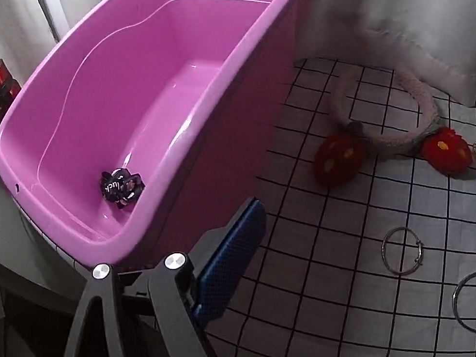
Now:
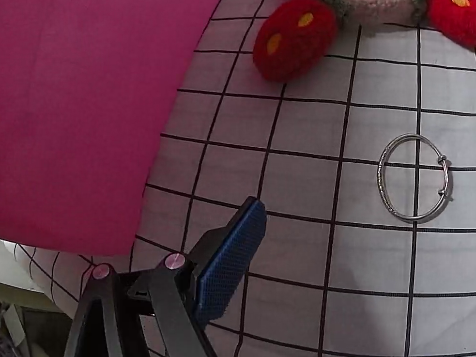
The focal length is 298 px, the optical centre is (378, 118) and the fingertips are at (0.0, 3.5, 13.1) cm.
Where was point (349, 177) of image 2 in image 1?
[365, 246]
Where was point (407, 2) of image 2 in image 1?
[409, 143]
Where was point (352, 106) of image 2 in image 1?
[370, 207]
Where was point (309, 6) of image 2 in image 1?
[351, 142]
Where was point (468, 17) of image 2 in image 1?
[446, 157]
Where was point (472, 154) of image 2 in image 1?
[436, 240]
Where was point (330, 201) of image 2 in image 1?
[354, 259]
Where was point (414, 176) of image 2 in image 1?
[402, 250]
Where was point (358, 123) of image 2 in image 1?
[373, 217]
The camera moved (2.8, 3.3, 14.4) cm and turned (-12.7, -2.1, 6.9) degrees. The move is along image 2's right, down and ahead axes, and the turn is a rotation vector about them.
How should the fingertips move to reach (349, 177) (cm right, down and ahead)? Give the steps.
In image 1: (365, 246)
Lens distortion: small
With the camera's turn undone = (365, 246) rotated by (12.7, 2.1, -6.9) degrees = (387, 174)
Parallax in x = 387 - 349 = 38 px
Pixels from centre = 387 - 378 = 9 px
Depth = (focal length * move right - pixels from centre * move ahead) / parallax = (298 * 2.8 - 9 * 14.4) / 38 = (834.4 - 129.6) / 38 = 704.8 / 38 = 18.5 cm
Right of the camera = (x - centre x) * depth / focal length = (349 - 378) * 18.5 / 298 = -1.8 cm
Down from the camera = (y - centre y) * depth / focal length = (177 - 118) * 18.5 / 298 = 3.7 cm
From the fingertips = (right, down, depth) - fingertips = (-1.8, 3.7, 18.5) - (0.0, 3.5, 13.1) = (-1.8, 0.2, 5.4) cm
Between the fingers? no
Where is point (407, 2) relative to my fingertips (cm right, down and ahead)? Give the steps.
In image 1: (409, 143)
Lens distortion: too large to triangulate
Depth ~ 21.3 cm
Right of the camera ~ 2.2 cm
Down from the camera ~ -8.8 cm
From the fingertips = (right, down, depth) - fingertips = (2.2, -8.8, 21.3) - (0.0, 3.5, 13.1) = (2.2, -12.3, 8.2) cm
Between the fingers? no
